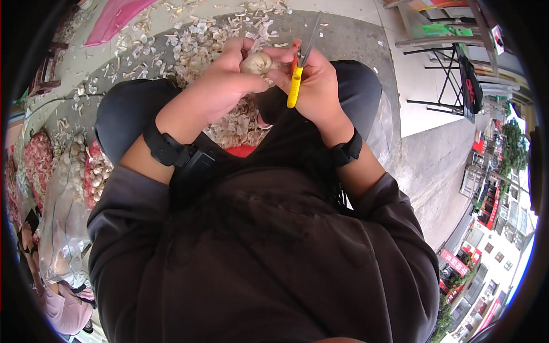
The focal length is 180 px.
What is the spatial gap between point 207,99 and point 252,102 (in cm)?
51.0

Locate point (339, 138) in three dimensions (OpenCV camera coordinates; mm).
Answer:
(100, -48, 252)

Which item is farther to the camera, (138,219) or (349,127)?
(349,127)

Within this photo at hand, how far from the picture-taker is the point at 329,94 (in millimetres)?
212

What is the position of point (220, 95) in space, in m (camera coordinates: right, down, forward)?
(-0.060, -0.084, 0.179)

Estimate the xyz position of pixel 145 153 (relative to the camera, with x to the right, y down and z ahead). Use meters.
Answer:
(-0.160, -0.021, 0.175)

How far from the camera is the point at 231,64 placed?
0.590 feet

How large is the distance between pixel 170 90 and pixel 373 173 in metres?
0.388

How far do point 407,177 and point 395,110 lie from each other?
0.613 metres

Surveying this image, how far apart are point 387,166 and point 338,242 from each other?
111.3cm

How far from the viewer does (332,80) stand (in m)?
0.203

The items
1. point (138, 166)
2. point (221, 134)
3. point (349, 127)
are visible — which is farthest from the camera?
point (221, 134)

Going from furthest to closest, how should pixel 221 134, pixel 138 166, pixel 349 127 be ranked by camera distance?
pixel 221 134
pixel 349 127
pixel 138 166

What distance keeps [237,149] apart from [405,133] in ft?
3.720

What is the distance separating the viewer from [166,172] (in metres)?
0.211

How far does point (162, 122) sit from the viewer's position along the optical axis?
175 millimetres

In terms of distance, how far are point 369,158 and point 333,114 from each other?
0.341 feet

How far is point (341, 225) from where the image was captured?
0.606 ft

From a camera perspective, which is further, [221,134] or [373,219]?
[221,134]

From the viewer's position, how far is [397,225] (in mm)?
199

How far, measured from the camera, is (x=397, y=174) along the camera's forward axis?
3.579 ft

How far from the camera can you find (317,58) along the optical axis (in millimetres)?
188

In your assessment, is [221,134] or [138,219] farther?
[221,134]
